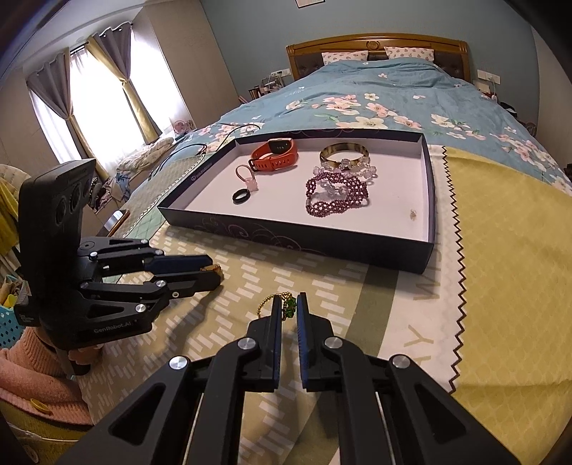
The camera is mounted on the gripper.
Q: Depth of the green stone at (289, 308) from the viewer? Round it. Reply in plain English.
A: The image puts the green stone at (289, 308) at a depth of 13cm.
Q: Depth of the tray at (427, 250) from the viewer? Round it. Reply in plain English.
A: The image puts the tray at (427, 250) at a depth of 11cm.
Q: Depth of the spot at (199, 161) from the viewer? Round it. Reply in plain English.
A: The image puts the spot at (199, 161) at a depth of 41cm.
Q: Depth of the spot at (218, 72) from the viewer? Round it. Reply in plain English.
A: The image puts the spot at (218, 72) at a depth of 203cm.
Q: Depth of the spot at (110, 178) from the viewer? Round it. Reply in plain English.
A: The image puts the spot at (110, 178) at a depth of 160cm.
Q: Depth of the spot at (280, 230) from the viewer? Round it. Reply in plain English.
A: The image puts the spot at (280, 230) at a depth of 16cm.
Q: Between the spot at (457, 260) and the spot at (167, 368), which is nearer the lens? Reply in plain English.
A: Comparing the spot at (167, 368) and the spot at (457, 260), the smaller distance from the camera belongs to the spot at (167, 368).
Q: Depth of the spot at (228, 406) from the viewer? Round it. Reply in plain English.
A: From the lens, the spot at (228, 406) is about 5cm away.
